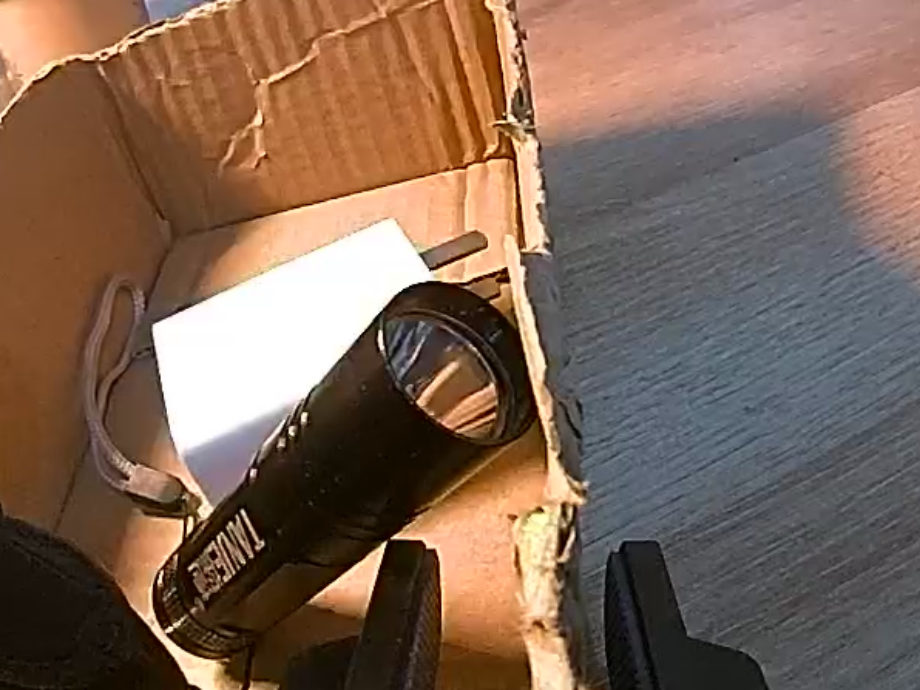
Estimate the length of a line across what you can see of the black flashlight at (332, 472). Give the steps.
Actual size: about 1.9 cm
Edge pixels: (279, 423), (397, 531)
Apparent size = sqrt((397 - 279)^2 + (531 - 423)^2) = 160 px
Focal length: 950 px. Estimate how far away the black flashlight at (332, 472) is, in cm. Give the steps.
Depth = focal length * actual size / apparent size = 950 * 1.9 / 160 = 11.3 cm
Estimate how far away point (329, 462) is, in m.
0.108
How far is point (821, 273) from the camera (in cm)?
20.3
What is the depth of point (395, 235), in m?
0.192
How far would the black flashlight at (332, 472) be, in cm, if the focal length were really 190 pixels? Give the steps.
Depth = focal length * actual size / apparent size = 190 * 1.9 / 160 = 2.3 cm
